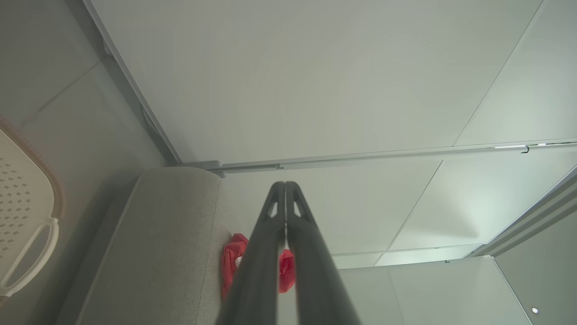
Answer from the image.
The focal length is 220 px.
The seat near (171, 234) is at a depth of 47.6 centimeters.
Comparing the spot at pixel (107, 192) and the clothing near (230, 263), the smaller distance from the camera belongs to the clothing near (230, 263).
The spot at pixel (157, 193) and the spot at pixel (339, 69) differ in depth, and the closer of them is the spot at pixel (157, 193).
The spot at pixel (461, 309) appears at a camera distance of 139.7 centimeters.
